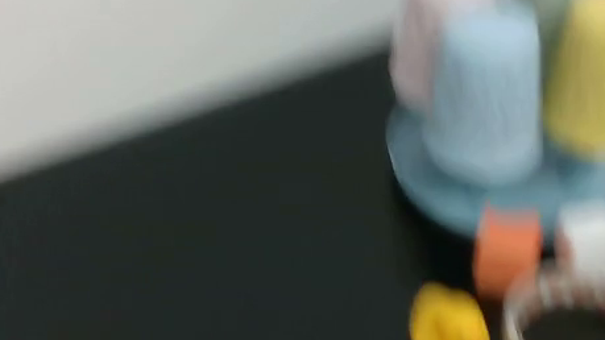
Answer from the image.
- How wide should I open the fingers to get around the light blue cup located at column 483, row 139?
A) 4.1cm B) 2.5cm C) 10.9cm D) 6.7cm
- D) 6.7cm
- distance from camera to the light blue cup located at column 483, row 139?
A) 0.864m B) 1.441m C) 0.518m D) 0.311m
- C) 0.518m
